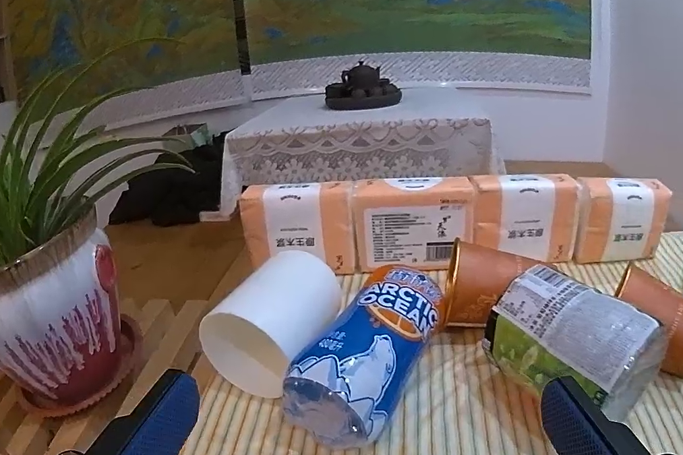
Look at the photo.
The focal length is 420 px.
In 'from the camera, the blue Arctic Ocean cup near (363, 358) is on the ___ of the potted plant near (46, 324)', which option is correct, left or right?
right

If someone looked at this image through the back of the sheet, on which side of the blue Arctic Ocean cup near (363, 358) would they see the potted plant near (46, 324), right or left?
right

